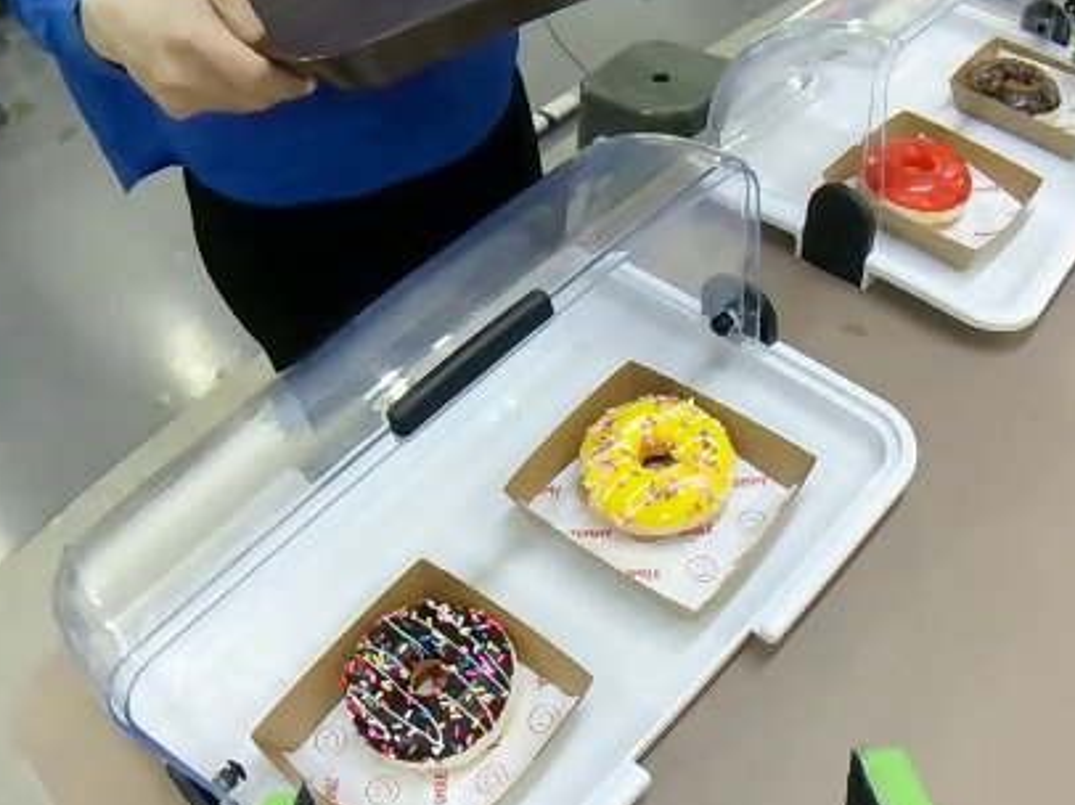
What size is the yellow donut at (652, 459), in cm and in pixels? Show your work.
Actual span: about 9.2 cm
Edges: (581, 466), (734, 466)
Span in the image = 734 - 581 = 153 px
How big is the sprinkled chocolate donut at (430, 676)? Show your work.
Actual span: about 9.1 cm
Edges: (345, 683), (512, 683)
Span in the image = 512 - 345 = 167 px
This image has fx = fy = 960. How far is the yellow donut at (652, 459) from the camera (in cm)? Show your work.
Depth = focal length * actual span / span in the image = 960 * 9.2 / 153 = 57.7 cm
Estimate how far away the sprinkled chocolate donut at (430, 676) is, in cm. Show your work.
Depth = focal length * actual span / span in the image = 960 * 9.1 / 167 = 52.3 cm
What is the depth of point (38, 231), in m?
2.419
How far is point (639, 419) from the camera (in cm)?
58.2
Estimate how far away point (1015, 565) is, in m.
0.538
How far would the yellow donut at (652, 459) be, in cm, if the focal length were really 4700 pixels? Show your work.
Depth = focal length * actual span / span in the image = 4700 * 9.2 / 153 = 282.6 cm
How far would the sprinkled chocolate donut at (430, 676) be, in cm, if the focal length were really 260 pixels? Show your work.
Depth = focal length * actual span / span in the image = 260 * 9.1 / 167 = 14.2 cm
